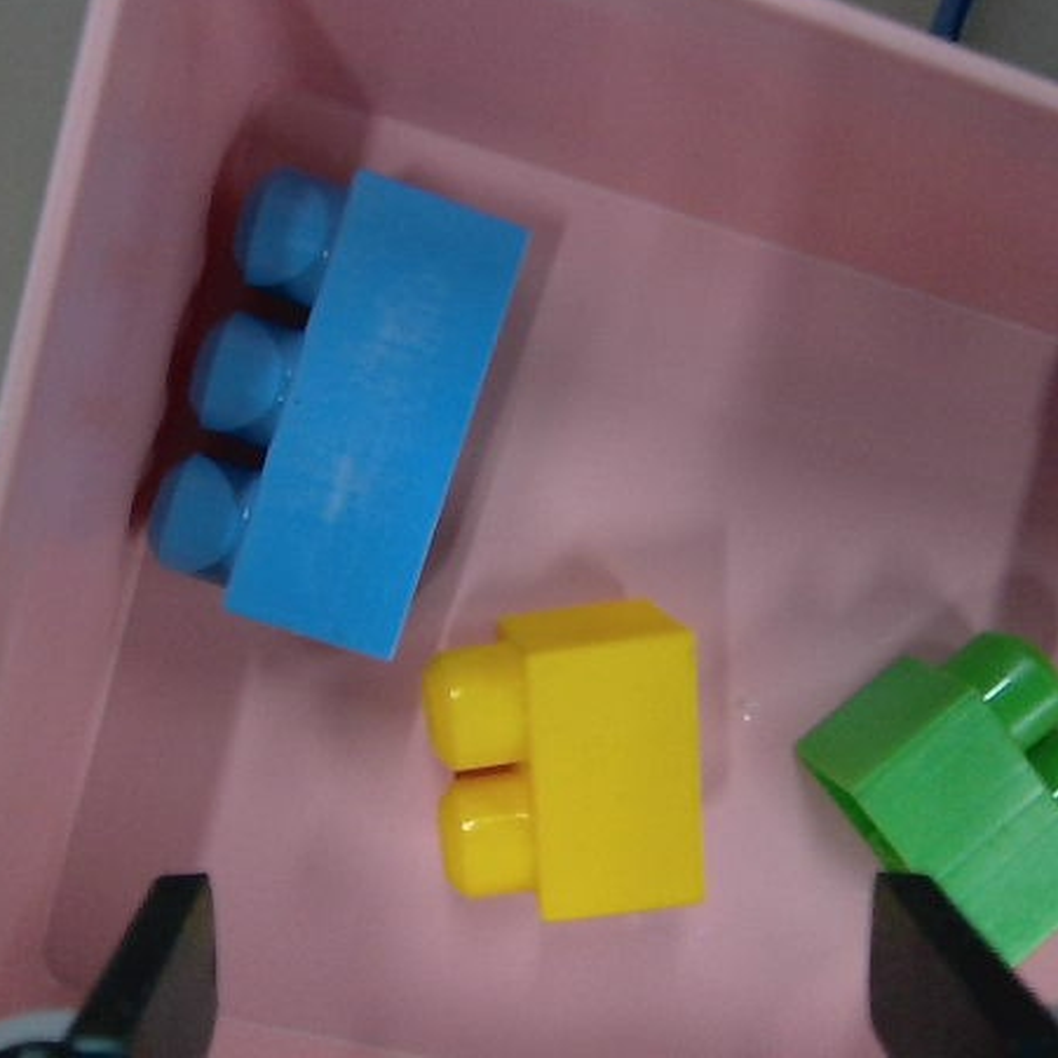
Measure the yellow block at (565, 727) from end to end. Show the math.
True size ~ 6.8 cm
Opposite edges: (553, 612), (586, 915)
Size in the image = sqrt((586 - 553)**2 + (915 - 612)**2) = 305 px
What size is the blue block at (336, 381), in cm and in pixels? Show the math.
True size ~ 9.4 cm
Opposite edges: (259, 620), (401, 183)
Size in the image = sqrt((401 - 259)**2 + (620 - 183)**2) = 459 px
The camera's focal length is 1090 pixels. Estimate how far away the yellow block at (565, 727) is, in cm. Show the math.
Depth = focal length * true size / size in the image = 1090 * 6.8 / 305 = 24.3 cm
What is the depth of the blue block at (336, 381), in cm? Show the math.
Depth = focal length * true size / size in the image = 1090 * 9.4 / 459 = 22.3 cm
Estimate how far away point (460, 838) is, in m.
0.243
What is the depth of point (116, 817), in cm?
26.0
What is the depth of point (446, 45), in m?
0.199
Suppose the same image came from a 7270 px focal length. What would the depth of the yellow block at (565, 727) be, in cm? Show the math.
Depth = focal length * true size / size in the image = 7270 * 6.8 / 305 = 162.1 cm
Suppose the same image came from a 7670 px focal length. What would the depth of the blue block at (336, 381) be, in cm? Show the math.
Depth = focal length * true size / size in the image = 7670 * 9.4 / 459 = 157.1 cm
